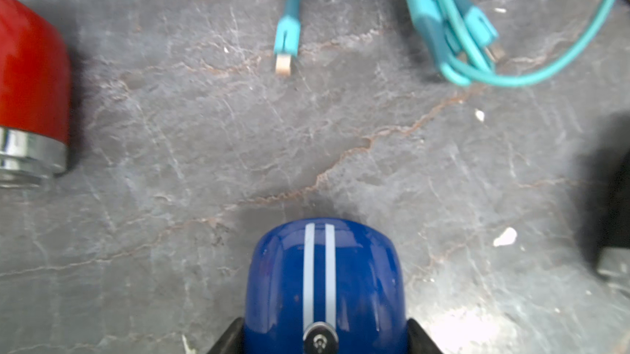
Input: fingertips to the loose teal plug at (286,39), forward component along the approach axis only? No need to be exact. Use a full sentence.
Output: Ignoring sideways offset, the loose teal plug at (286,39) is ahead of the fingertips along the approach axis by 7 cm.
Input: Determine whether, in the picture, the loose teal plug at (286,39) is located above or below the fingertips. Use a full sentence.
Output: In the picture, the loose teal plug at (286,39) is above the fingertips.
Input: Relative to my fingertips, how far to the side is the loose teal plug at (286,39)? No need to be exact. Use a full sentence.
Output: Measured sideways from the fingers, the position of the loose teal plug at (286,39) is 2 cm to the left.
